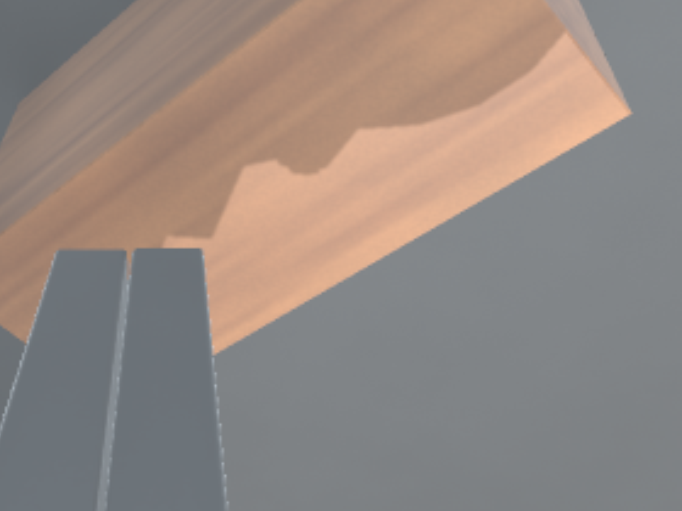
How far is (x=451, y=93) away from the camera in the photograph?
0.14 meters

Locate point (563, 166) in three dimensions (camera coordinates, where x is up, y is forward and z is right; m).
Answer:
(0.020, 0.226, 0.050)

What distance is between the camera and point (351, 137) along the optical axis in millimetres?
146

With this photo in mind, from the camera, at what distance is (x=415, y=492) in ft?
1.01

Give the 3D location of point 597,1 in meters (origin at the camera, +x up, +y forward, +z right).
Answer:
(0.051, 0.200, 0.051)

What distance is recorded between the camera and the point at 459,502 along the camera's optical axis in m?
0.31

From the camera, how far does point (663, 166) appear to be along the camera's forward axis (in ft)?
0.74

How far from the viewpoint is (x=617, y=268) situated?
0.25 meters

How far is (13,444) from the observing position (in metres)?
0.09

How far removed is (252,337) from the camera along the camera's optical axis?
0.26 meters
